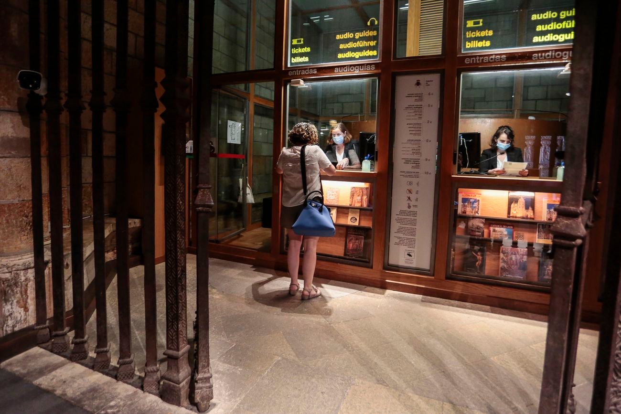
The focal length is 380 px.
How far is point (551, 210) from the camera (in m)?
3.910
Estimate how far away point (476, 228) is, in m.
4.160
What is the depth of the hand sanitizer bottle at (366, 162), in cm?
454.7
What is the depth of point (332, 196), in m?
4.871
